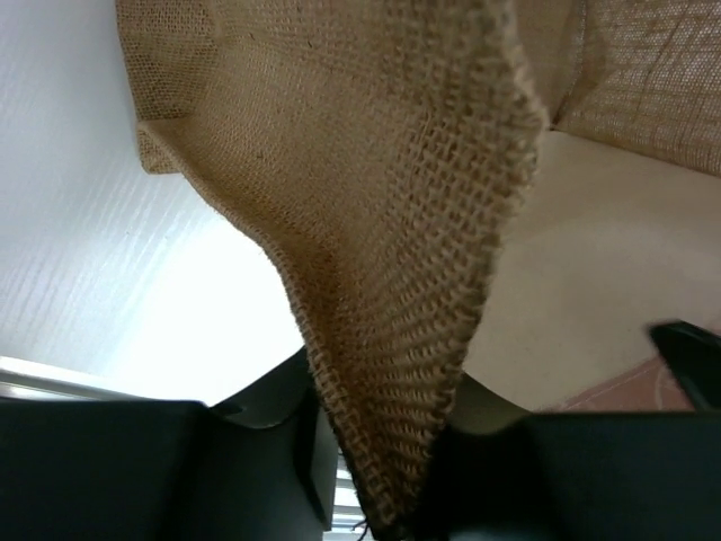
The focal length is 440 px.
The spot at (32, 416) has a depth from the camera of 3 centimeters.
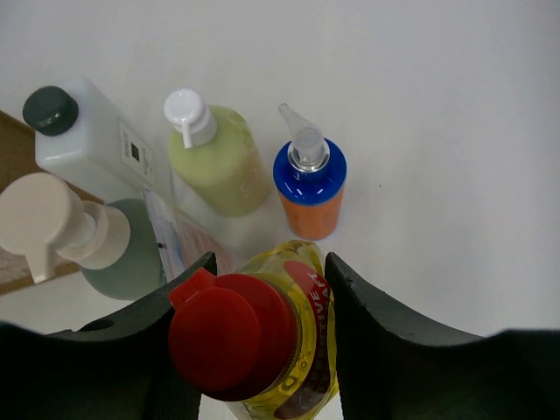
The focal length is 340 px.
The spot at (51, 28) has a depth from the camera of 52 centimeters.
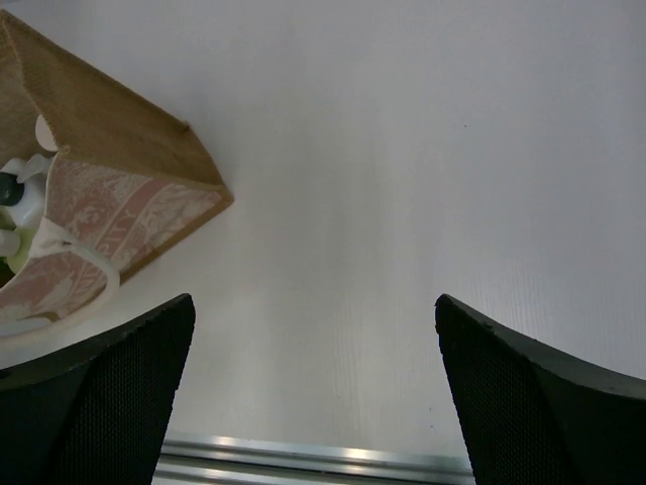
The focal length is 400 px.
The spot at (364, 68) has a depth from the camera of 51 centimeters.
